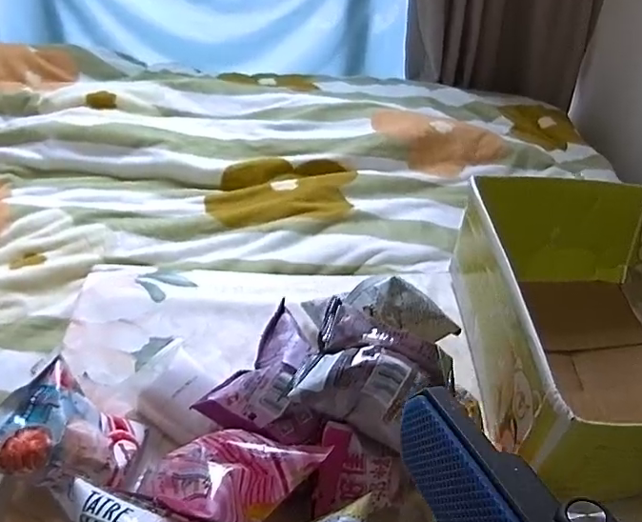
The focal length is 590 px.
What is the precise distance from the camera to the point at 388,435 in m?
0.388

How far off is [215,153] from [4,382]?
610 millimetres

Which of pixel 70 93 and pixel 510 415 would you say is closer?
pixel 510 415

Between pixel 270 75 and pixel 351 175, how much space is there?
519 millimetres

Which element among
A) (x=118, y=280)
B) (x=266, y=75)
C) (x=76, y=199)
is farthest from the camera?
(x=266, y=75)

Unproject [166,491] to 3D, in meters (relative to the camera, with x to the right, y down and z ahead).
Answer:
(-0.091, 0.148, 0.345)

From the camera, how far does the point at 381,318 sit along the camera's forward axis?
0.516 meters

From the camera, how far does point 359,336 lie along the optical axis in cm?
42.6

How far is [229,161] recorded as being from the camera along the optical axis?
43.46 inches

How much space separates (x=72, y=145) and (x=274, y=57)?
81.5 cm

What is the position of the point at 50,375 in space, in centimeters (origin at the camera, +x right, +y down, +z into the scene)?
(-19.4, 8.7, 39.1)

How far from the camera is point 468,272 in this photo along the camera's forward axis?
0.590m

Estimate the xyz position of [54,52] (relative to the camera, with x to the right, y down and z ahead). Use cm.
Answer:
(-65.0, -52.9, 130.0)

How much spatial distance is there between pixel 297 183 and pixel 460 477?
0.983 meters

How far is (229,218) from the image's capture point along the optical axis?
0.983m

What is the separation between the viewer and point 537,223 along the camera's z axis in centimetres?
62.5

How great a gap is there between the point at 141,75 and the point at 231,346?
104.2 cm

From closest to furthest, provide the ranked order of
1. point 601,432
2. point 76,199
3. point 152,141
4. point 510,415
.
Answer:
point 601,432
point 510,415
point 76,199
point 152,141

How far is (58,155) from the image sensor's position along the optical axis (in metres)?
1.051

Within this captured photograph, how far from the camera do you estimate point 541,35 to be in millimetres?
1591

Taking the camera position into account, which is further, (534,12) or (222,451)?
(534,12)

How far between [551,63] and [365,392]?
5.148 feet

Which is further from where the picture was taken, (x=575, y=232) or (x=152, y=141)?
(x=152, y=141)
